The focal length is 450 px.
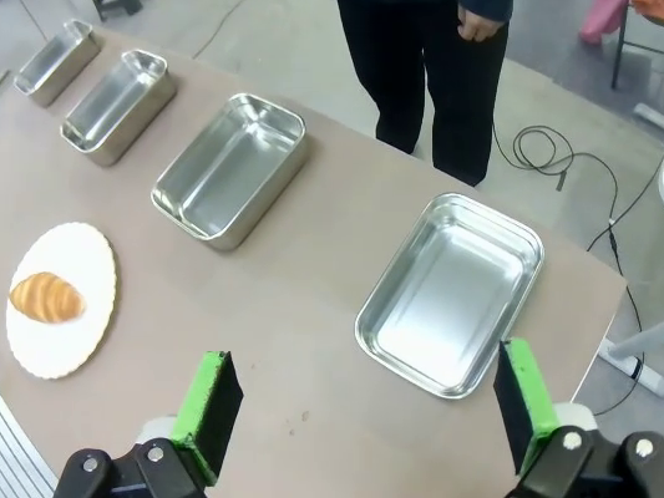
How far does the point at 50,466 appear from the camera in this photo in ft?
1.51

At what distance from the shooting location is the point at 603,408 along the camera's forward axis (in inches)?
42.90

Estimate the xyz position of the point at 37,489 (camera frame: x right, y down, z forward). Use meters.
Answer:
(-0.507, 0.403, 0.569)

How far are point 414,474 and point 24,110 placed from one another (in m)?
0.94

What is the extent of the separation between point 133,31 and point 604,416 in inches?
111.64

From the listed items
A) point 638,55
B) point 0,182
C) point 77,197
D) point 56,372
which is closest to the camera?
point 56,372

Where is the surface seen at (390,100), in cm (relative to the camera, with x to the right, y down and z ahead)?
(16.3, -42.3, 122.2)

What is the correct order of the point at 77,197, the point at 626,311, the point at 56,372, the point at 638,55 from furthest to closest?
the point at 638,55 > the point at 626,311 > the point at 77,197 > the point at 56,372

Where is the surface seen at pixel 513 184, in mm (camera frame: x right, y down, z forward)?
(620, -223, 1442)

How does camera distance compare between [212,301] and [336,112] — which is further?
[336,112]

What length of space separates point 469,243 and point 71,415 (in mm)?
530

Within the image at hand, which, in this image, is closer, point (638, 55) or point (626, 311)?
point (626, 311)

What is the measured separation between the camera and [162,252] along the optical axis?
1.780ft

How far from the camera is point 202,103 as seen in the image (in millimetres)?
625

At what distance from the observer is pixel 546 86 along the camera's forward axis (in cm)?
157.7

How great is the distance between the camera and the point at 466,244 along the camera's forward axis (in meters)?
0.47

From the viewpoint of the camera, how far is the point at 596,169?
4.597 ft

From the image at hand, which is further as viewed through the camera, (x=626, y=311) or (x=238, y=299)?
(x=626, y=311)

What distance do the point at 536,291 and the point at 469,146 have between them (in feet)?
2.71

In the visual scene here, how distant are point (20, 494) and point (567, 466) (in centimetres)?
88.2

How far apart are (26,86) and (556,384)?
3.348 feet

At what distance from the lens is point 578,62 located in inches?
62.87

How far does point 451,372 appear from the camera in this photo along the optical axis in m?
0.42
